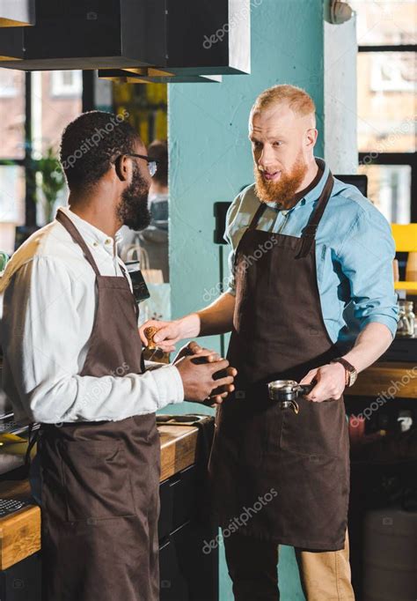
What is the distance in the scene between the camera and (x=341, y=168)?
3600 millimetres

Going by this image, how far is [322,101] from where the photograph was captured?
10.6 ft

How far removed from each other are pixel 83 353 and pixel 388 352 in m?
1.59

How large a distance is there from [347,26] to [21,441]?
208 centimetres

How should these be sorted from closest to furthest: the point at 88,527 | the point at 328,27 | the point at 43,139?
the point at 88,527 → the point at 328,27 → the point at 43,139

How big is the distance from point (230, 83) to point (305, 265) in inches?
41.2

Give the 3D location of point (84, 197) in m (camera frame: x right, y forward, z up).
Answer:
(-0.27, 2.08, 0.22)

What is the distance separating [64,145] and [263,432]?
3.25ft

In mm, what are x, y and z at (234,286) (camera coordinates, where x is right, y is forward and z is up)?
(78, 2861, 41)

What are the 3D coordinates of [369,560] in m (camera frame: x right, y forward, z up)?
(0.58, 3.42, -0.93)

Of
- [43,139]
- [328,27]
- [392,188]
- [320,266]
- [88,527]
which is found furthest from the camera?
[43,139]

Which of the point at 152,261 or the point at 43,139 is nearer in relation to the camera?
the point at 152,261

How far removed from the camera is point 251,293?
2652mm

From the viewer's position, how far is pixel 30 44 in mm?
2207

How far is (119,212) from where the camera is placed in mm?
2115

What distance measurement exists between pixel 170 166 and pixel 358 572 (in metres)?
1.62

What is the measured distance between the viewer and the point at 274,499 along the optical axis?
2.60m

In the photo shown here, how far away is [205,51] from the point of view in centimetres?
234

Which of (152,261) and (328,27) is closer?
(328,27)

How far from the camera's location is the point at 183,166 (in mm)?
3447

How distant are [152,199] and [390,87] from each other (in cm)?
148

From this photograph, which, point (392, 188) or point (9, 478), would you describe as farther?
point (392, 188)

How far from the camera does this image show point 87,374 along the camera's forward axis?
199 cm
